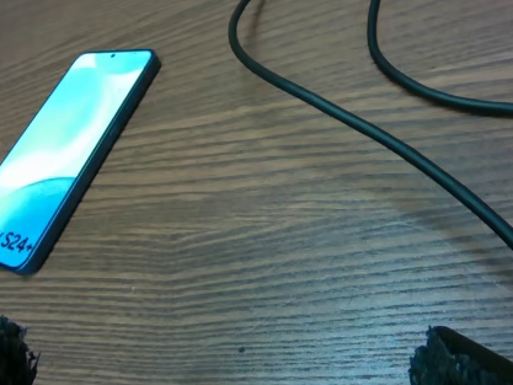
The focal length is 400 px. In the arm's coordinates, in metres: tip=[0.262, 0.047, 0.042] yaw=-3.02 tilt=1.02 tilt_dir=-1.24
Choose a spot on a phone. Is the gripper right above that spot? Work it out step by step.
Phone: pixel (6, 231)
Going straight down, the gripper lands at: (281, 378)
Error right in the image ≈ -0.147 m
Error up in the image ≈ 0.077 m
Image right, in the arm's axes = (cos(yaw), sin(yaw)) = (cos(-3.02), sin(-3.02)) = (-0.993, -0.121)
Image up, in the arm's axes = (-sin(yaw), cos(yaw)) = (0.121, -0.993)
Move = error right · image right + error up · image up = -0.147 · (-0.993, -0.121) + 0.077 · (0.121, -0.993) = (0.155, -0.059) m
Goal = tip + move = (0.262, 0.047) + (0.155, -0.059) = (0.417, -0.012) m
Distance to move = √(0.155² + (-0.059)²) = 0.166 m
Lined up (within 0.02 m)? 0.166 ≥ 0.02, so no
